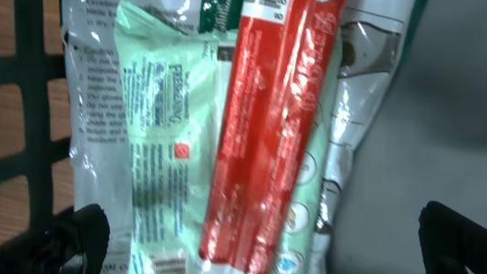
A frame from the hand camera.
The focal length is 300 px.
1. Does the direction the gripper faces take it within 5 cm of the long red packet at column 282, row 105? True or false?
True.
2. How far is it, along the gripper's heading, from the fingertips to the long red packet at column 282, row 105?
Something like 1.1 cm.
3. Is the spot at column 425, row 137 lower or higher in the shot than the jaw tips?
In the shot, the spot at column 425, row 137 appears higher than the jaw tips.
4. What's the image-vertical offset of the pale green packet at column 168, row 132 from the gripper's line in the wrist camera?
Target offset 2.2 cm up.
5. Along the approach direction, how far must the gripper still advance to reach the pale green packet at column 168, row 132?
1.7 cm in the pointing direction.
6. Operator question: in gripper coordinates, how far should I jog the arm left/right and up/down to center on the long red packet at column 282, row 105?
Move 0.6 cm right and 3.5 cm up.
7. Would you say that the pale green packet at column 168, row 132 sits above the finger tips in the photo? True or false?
True.
